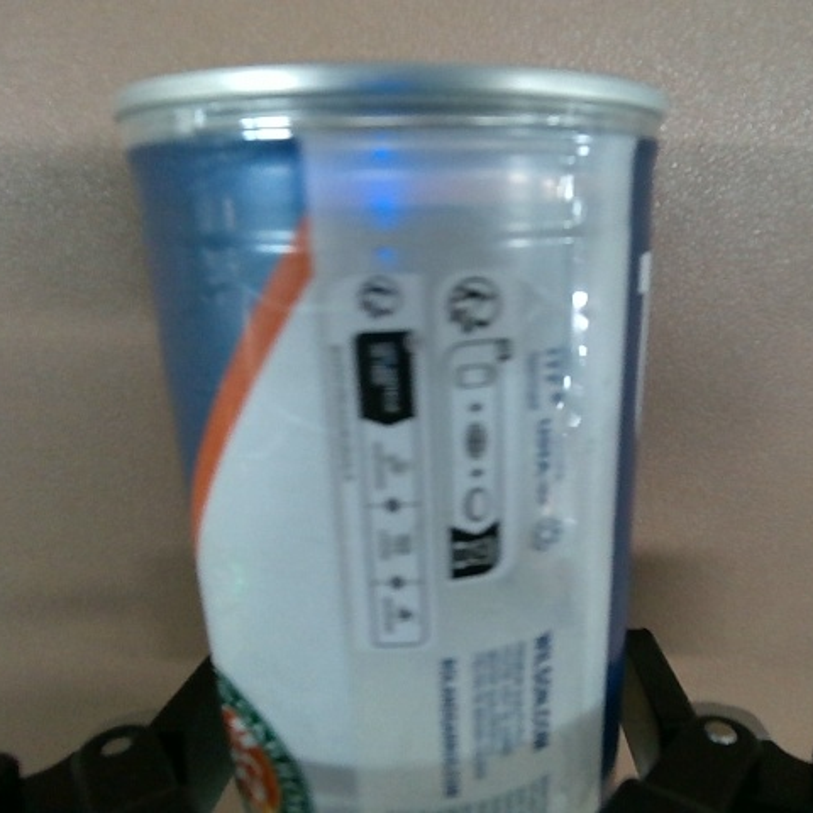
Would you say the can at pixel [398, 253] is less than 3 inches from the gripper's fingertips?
no

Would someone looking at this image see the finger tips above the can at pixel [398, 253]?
no

